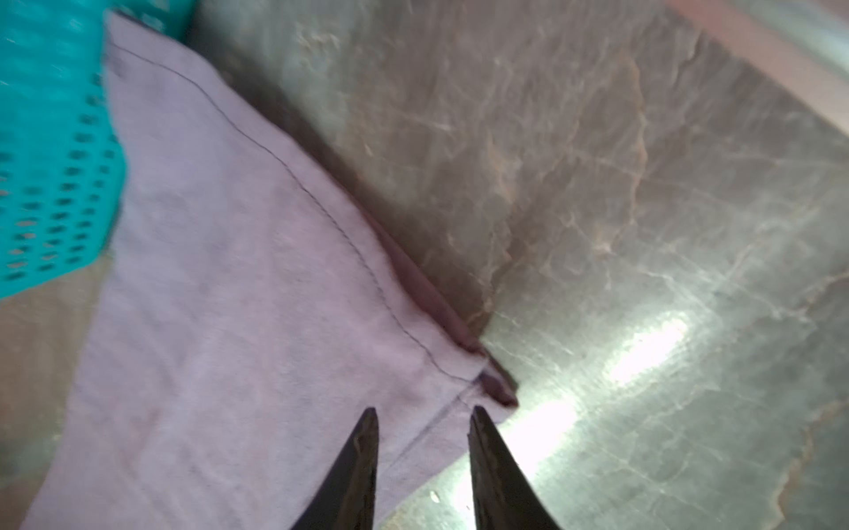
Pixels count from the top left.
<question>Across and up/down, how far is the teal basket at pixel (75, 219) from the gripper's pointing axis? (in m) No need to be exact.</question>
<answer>It's 0.20 metres to the left and 0.03 metres up.</answer>
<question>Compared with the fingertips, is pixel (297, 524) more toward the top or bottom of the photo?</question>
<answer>Pixel (297, 524) is nearer the bottom of the photo than the fingertips.</answer>
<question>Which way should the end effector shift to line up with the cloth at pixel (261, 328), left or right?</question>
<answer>Going by the photo, left.</answer>
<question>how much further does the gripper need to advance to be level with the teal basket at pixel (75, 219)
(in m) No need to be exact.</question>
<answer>0.11 metres along the approach axis.</answer>
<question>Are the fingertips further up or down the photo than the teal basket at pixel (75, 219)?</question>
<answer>The fingertips are further down in the photo.</answer>
